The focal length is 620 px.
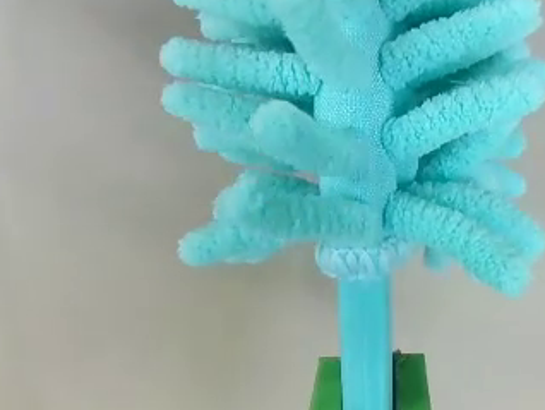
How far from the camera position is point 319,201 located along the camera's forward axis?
10.2 centimetres

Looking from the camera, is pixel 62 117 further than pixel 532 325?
No

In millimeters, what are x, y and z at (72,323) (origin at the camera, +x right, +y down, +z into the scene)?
(-74, 42, 219)

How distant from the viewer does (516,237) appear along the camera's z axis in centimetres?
10.6

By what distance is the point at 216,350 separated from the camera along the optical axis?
224mm

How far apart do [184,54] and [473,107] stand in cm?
4.9

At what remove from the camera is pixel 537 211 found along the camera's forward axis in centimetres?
21.8

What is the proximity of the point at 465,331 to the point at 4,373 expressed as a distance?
0.18 metres

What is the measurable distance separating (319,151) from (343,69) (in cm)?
1.3

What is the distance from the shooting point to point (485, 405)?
0.778 feet

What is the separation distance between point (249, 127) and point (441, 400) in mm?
177

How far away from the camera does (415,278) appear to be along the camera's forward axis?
0.22 metres

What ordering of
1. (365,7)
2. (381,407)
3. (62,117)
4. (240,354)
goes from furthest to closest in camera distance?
(240,354) → (62,117) → (381,407) → (365,7)

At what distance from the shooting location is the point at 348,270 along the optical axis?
0.360 ft

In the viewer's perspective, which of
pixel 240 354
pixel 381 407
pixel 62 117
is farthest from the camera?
pixel 240 354

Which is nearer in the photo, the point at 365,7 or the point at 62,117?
the point at 365,7

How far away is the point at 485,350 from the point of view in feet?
0.76

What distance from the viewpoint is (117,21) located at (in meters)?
0.20

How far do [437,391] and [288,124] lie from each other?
178 mm

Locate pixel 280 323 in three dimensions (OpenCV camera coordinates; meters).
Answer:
(0.002, 0.043, 0.223)

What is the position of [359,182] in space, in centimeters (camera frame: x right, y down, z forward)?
(1.4, -0.4, 10.1)

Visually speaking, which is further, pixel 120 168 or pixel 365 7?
pixel 120 168
